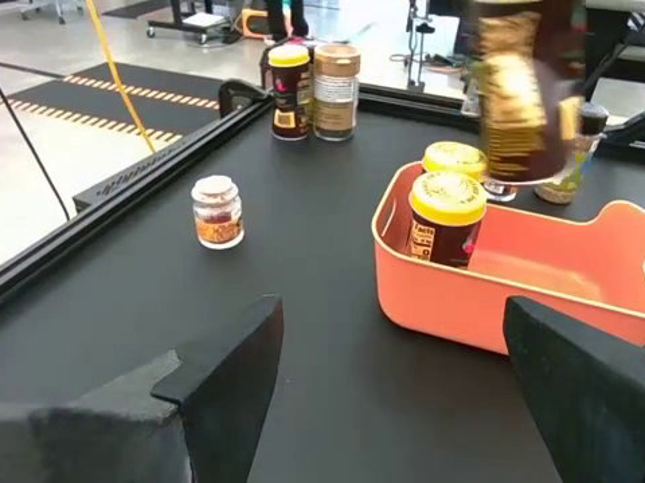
[request] Viewed in portrait after a clockwise quarter-turn, does the yellow-lidded jar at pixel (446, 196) lie toward the top or bottom?
[reply] bottom
[request] Gripper shoves the yellow-lidded jar sideways, camera view: which way does it go, left or right?
[reply] right
